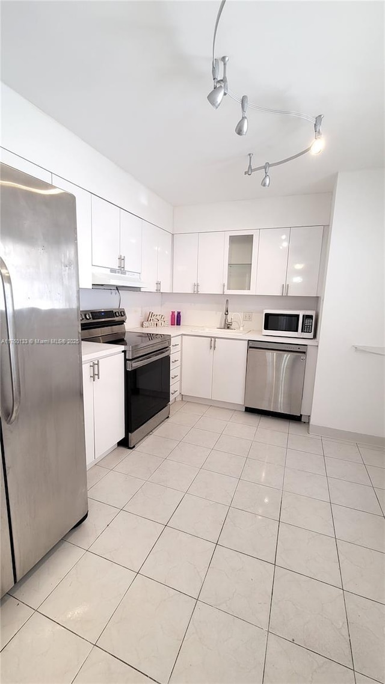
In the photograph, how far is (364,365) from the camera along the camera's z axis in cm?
266

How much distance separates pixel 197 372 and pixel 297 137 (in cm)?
253

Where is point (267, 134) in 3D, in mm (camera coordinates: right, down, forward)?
(537, -1485, 1974)

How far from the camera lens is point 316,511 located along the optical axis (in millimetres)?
1842

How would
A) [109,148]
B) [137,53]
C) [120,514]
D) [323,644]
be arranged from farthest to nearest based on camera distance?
[109,148]
[120,514]
[137,53]
[323,644]

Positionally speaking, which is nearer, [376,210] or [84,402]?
[84,402]

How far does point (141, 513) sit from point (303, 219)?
3.26m

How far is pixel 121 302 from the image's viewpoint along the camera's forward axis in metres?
3.30

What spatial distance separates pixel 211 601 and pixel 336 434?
214 cm

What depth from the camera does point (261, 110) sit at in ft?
5.56

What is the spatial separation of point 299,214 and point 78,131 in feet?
7.71

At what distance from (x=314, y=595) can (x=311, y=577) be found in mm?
90

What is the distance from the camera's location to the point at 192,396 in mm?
3688

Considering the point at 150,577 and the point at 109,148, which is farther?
the point at 109,148

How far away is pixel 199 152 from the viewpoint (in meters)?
2.25

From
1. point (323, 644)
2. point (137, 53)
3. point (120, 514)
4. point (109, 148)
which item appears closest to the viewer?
point (323, 644)

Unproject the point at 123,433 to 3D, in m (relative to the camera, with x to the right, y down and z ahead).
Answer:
(-0.62, 0.81, 2.46)

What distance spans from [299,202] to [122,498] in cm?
339

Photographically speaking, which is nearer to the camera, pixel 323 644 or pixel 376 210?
pixel 323 644

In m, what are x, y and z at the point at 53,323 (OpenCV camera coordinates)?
(-0.65, -0.09, 1.28)

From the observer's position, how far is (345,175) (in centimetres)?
254

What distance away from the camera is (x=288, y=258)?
10.6ft

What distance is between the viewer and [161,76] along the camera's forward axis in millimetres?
1486
